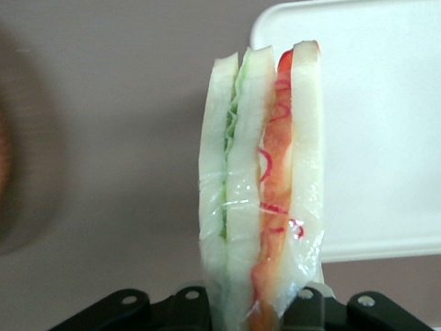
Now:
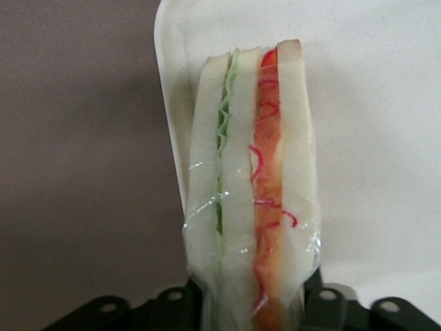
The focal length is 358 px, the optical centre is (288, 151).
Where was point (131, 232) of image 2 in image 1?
hidden
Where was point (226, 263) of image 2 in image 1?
moved
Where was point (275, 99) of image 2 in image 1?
moved
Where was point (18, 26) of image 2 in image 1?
[171, 39]
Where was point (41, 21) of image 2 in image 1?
[183, 35]
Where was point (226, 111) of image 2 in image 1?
moved
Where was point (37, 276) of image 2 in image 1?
[167, 189]
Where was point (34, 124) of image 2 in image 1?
[174, 94]
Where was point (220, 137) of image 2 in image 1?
moved
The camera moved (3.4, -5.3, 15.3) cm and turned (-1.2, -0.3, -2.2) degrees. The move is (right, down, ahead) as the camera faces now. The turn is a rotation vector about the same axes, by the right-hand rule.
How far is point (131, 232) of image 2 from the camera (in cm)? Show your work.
In image 1: hidden, so can't triangulate
Estimated depth: about 21.7 cm
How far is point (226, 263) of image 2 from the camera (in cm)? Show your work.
In image 1: it moved, so can't triangulate
Estimated depth: about 12.2 cm
